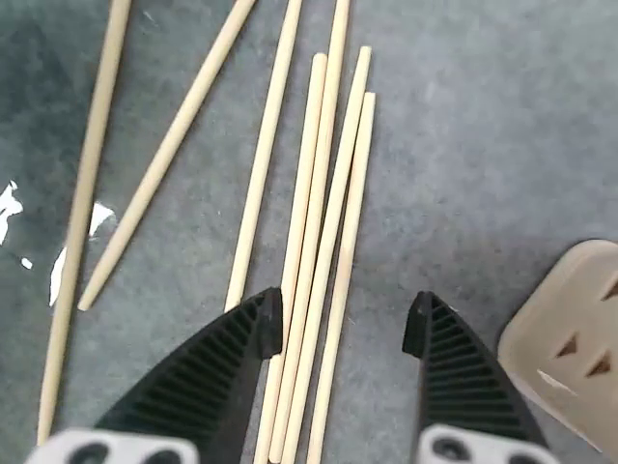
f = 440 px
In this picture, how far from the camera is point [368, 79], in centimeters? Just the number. 17.5
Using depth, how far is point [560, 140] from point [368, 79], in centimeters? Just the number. 8.3
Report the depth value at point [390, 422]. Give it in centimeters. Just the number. 18.9
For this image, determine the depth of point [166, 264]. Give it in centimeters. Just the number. 17.7
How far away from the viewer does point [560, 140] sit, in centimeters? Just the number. 18.0
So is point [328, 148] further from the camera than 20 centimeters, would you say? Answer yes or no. no
